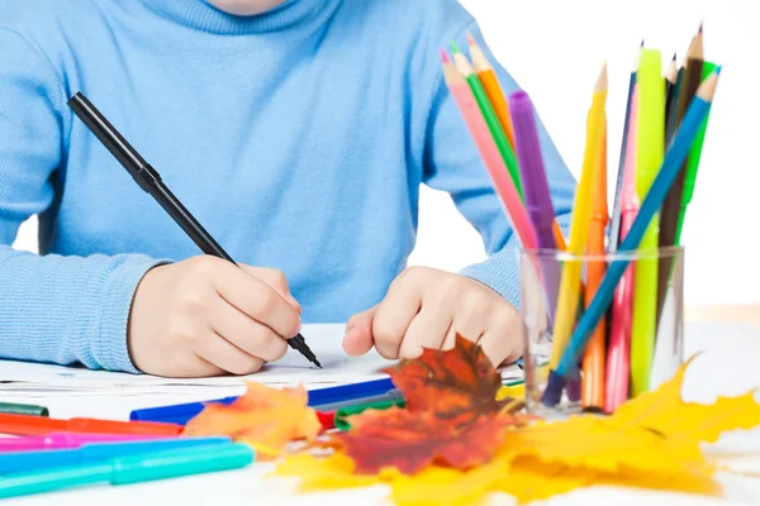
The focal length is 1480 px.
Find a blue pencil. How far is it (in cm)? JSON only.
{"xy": [633, 237], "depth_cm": 66.3}
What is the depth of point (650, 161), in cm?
66.6
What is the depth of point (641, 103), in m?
0.669
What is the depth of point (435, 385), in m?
0.685
